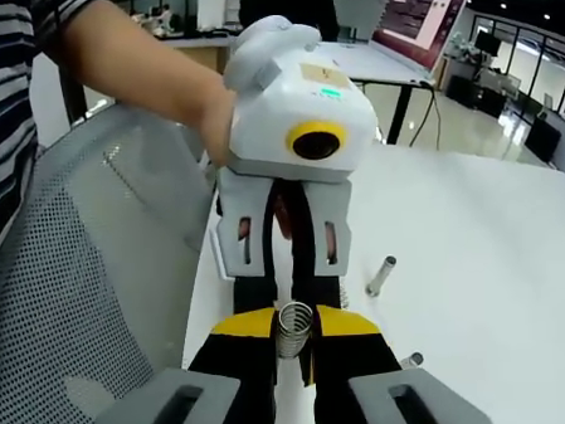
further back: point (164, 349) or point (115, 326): point (164, 349)
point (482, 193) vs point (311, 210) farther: point (482, 193)
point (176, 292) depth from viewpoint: 10.7 inches
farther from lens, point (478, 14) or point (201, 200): point (478, 14)
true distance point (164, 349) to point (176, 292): 2.7 inches
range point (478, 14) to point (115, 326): 269.2 inches
